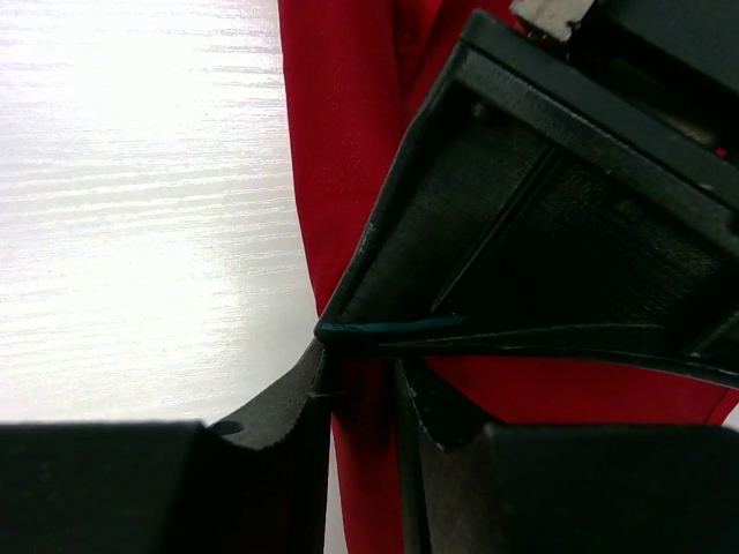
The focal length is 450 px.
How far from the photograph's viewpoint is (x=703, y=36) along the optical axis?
6.2 centimetres

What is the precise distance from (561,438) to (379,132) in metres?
0.110

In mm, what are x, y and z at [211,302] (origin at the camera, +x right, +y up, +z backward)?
(-51, -8, -147)

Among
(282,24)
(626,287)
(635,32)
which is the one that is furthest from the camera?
(282,24)

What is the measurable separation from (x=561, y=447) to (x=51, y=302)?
155mm

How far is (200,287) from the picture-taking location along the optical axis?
5.74 inches

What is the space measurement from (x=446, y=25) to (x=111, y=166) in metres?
0.108

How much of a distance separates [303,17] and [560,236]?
0.093 metres

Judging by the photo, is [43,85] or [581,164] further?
[43,85]

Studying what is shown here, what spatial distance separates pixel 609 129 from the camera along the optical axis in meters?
0.066

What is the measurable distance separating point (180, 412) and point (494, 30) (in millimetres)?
144

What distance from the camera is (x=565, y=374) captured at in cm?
15.2

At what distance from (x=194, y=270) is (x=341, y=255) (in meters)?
0.049

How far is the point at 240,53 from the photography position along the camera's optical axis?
0.446 ft

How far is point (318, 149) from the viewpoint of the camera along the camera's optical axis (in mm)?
133

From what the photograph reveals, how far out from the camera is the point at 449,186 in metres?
0.090

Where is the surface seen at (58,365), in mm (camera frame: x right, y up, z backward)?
(-99, -28, -142)

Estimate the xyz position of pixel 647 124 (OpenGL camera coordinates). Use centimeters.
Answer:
(4.1, 2.2, -6.5)

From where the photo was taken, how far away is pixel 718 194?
0.064 m

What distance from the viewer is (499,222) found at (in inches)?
3.47

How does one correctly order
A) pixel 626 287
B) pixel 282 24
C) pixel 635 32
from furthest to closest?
pixel 282 24, pixel 626 287, pixel 635 32

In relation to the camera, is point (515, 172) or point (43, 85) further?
point (43, 85)

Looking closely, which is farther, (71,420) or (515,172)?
(71,420)
